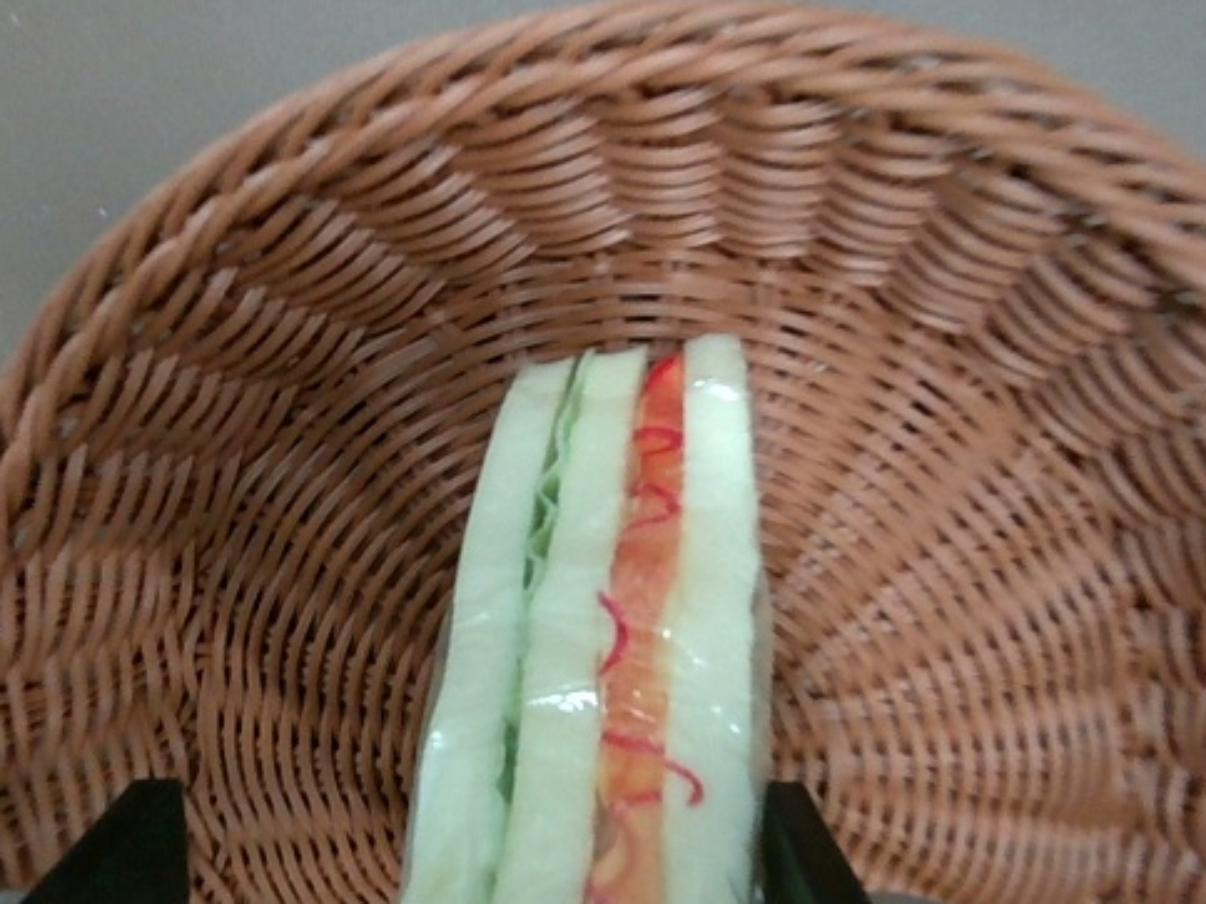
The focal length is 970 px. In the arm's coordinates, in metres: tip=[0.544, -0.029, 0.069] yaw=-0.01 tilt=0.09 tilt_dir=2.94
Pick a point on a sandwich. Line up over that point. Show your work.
Sandwich: pixel (594, 748)
Spot straight below the gripper: (478, 795)
Gap right in the picture: about 0.020 m
Gap up in the picture: about 0.015 m
Picture right, in the arm's axes = (cos(yaw), sin(yaw)) = (cos(-0.01), sin(-0.01)) = (1.000, -0.010)
Picture up, in the arm's axes = (-sin(yaw), cos(yaw)) = (0.010, 1.000)
Move = gap right * picture right + gap up * picture up = 0.020 * (1.000, -0.010) + 0.015 * (0.010, 1.000) = (0.020, 0.015) m
New position = tip + move = (0.544, -0.029) + (0.020, 0.015) = (0.564, -0.014) m
Length of the move = sqrt(0.020^2 + 0.015^2) = 0.025 m
Lined up before the move (within 0.02 m)? 0.025 >= 0.02, so no
